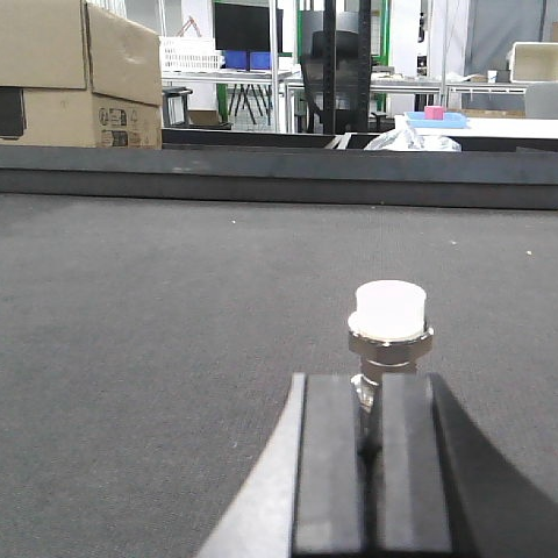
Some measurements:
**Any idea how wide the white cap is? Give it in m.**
Close to 0.03 m.

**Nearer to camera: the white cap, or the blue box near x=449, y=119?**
Looks like the white cap.

